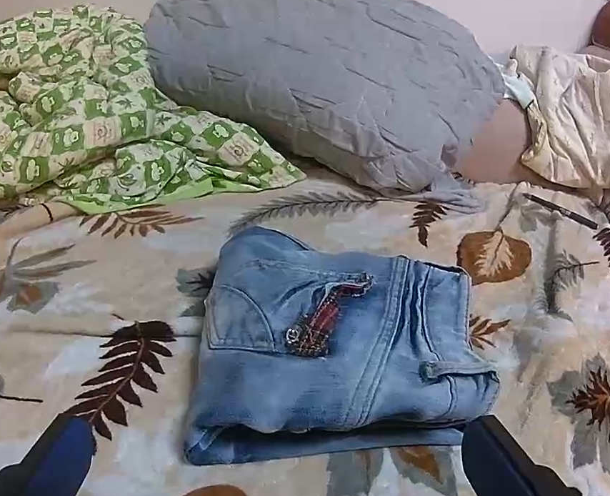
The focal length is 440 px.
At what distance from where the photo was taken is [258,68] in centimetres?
59.7

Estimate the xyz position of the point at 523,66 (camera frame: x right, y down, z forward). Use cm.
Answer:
(47.8, -40.1, 81.1)

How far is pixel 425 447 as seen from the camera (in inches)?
11.20

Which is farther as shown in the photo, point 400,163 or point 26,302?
point 400,163

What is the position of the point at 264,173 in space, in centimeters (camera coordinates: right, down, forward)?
(-5.7, -10.8, 62.4)

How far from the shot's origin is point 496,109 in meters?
0.744

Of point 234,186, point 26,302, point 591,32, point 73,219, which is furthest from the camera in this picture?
point 591,32

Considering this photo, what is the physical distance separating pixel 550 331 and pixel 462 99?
43.1 cm

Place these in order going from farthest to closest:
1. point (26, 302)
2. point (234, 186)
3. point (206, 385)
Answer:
point (234, 186) > point (26, 302) > point (206, 385)

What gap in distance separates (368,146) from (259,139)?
15.3 cm

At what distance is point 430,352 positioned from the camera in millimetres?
288

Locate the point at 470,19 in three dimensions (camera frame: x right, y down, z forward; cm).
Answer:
(40.6, -56.0, 90.9)

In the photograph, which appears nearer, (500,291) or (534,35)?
(500,291)

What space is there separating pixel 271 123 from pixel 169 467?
0.489 meters

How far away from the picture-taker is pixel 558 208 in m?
0.689

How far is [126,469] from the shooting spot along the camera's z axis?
0.236m

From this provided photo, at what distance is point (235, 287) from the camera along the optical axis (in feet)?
1.072

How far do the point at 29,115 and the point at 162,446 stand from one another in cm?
50.3

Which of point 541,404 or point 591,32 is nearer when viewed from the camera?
point 541,404

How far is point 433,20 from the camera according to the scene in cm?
65.5

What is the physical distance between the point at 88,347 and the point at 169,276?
0.393 ft

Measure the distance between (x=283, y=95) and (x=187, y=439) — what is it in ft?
1.595

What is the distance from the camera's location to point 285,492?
24.3 centimetres
